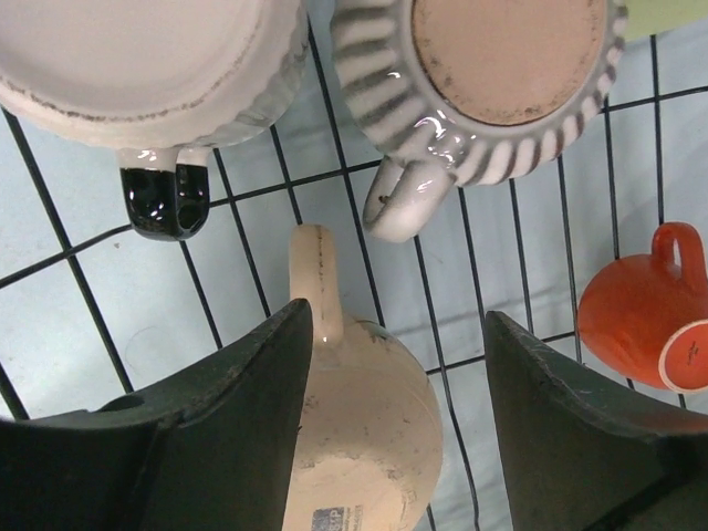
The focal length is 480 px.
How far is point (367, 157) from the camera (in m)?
0.240
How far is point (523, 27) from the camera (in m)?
0.139
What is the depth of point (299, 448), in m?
0.152
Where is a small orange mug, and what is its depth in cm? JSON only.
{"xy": [656, 331], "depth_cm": 21.3}
